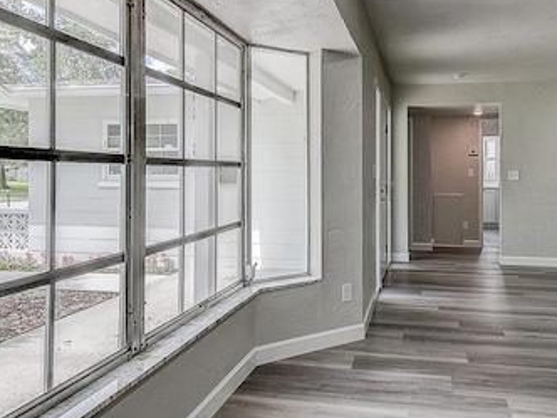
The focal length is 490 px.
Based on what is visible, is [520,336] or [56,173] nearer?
[56,173]

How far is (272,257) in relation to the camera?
3540mm

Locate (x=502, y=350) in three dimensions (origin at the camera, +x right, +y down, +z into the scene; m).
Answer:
(1.51, 0.94, 3.20)

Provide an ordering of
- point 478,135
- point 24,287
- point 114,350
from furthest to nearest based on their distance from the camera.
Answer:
point 478,135, point 114,350, point 24,287

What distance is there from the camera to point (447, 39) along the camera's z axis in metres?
4.02

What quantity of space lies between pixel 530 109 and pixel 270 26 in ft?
14.8

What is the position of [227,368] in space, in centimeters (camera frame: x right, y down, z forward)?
(-25, 83, 267)

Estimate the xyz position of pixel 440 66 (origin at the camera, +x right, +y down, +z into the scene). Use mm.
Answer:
(1791, -1575, 5094)

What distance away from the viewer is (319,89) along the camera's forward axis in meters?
3.16

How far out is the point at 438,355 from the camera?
3.15 meters

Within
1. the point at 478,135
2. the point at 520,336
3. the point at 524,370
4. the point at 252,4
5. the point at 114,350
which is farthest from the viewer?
the point at 478,135

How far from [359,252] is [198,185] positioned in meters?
1.35

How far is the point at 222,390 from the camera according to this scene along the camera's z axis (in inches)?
102

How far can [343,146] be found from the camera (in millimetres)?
3256

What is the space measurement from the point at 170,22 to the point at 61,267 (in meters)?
1.21

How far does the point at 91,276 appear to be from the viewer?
5.87 ft

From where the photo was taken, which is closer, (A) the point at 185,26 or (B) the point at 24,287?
(B) the point at 24,287

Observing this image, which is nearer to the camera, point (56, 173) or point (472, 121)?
point (56, 173)

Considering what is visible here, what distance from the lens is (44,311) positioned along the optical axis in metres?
1.59

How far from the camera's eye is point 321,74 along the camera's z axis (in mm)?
3154

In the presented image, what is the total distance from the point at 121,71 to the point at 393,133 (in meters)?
4.89

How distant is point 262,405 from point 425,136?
228 inches

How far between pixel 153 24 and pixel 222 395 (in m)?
1.83
